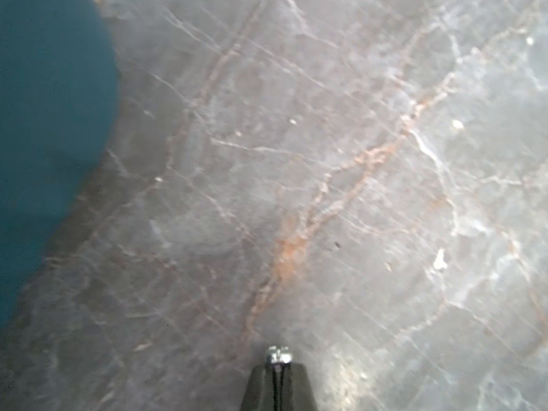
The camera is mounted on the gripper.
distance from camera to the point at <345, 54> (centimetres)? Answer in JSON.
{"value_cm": 10.9}
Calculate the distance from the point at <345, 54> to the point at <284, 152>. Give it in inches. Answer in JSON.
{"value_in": 1.6}
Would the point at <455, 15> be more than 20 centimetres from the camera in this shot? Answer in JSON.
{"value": false}
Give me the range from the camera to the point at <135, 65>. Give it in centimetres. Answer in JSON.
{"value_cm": 9.9}
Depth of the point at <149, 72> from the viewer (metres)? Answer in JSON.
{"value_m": 0.100}
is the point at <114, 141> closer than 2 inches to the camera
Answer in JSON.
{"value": false}
